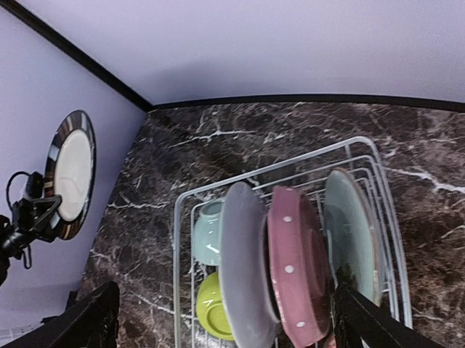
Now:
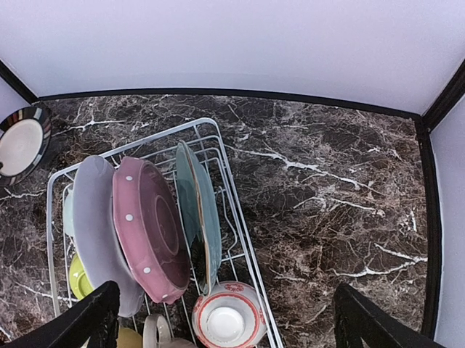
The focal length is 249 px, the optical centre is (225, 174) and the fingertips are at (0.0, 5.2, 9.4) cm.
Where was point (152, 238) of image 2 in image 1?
[310, 288]
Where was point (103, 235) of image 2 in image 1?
[252, 284]
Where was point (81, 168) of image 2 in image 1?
[227, 202]
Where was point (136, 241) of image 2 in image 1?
[295, 296]
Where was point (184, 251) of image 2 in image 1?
[327, 286]
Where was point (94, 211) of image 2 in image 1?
[244, 257]
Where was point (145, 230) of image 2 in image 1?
[305, 283]
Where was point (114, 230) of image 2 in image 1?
[265, 278]
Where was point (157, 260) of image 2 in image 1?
[313, 313]
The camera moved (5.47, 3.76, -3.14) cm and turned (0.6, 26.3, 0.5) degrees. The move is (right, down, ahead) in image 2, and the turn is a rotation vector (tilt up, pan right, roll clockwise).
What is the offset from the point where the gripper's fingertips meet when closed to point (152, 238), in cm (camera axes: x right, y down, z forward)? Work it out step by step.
In image 1: (310, 288)
Lens distortion: too large to triangulate
Estimated depth ≈ 23.6 cm
Right of the camera ≈ -7.3 cm
Down from the camera ≈ 6.4 cm
Offset = (right, down, depth) − fingertips = (-7.3, 6.4, 23.6) − (0.0, 5.2, 9.4) = (-7.3, 1.2, 14.2) cm
Between the fingers? no
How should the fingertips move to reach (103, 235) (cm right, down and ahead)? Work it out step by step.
In image 1: (252, 284)
Lens distortion: large, but it has little effect on this depth
With the camera's turn undone = (252, 284) rotated by (-0.6, -26.3, -0.5) degrees = (135, 294)
Disparity in y = 294 − 235 = 59 px
Pixels from centre = 294 − 174 = 120 px
Depth = (focal length × move down − pixels from centre × move ahead) ÷ disparity = (249 × 3.76 − 120 × (-3.14)) ÷ 59 = (936.24 − (-376.8)) ÷ 59 = 1313.04 ÷ 59 = 22.3 cm
Right of the camera ≈ -12.2 cm
Down from the camera ≈ 6.0 cm
Offset = (right, down, depth) − fingertips = (-12.2, 6.0, 22.3) − (0.0, 5.2, 9.4) = (-12.2, 0.8, 12.9) cm
Between the fingers? no
